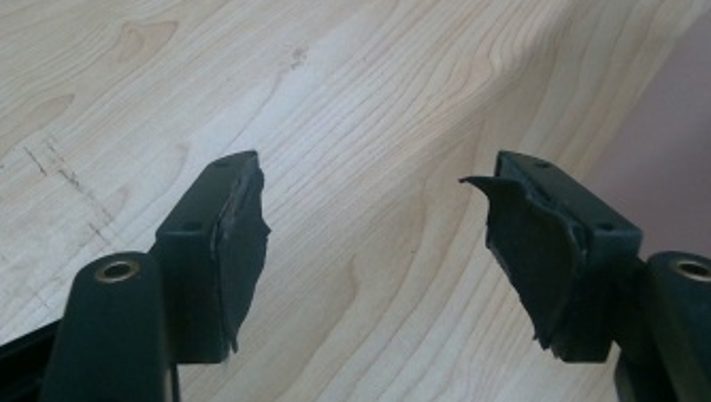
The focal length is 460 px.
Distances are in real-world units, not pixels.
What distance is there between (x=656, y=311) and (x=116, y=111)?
23.1 centimetres

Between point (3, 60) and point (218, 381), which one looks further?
point (3, 60)

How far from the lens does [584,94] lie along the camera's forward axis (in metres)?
0.276

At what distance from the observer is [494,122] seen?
0.846 feet

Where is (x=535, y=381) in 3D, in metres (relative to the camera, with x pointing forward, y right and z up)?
(0.208, 0.080, -0.080)

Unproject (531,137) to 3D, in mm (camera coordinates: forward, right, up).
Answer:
(258, 97, 36)

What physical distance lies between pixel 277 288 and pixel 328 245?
1.20 inches

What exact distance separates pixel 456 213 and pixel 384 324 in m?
0.067

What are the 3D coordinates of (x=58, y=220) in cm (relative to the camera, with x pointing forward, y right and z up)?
(19.9, -13.0, -0.8)

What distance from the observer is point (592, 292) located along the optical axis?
8.0cm

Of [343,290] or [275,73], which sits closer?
[343,290]

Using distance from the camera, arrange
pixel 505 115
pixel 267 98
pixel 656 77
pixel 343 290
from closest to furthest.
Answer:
pixel 343 290 < pixel 267 98 < pixel 505 115 < pixel 656 77

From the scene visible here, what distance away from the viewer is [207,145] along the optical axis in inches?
8.80

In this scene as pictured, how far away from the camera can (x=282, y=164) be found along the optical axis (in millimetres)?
227

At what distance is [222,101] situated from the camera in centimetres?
23.5

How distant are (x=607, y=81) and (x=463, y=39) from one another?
0.093 meters

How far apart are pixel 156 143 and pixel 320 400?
14.0 centimetres

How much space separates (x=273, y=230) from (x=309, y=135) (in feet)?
0.178

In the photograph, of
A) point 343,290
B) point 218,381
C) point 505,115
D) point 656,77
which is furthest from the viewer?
point 656,77

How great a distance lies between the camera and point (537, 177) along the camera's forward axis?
98mm

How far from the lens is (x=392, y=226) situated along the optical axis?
0.735ft

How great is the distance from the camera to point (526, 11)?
0.970ft
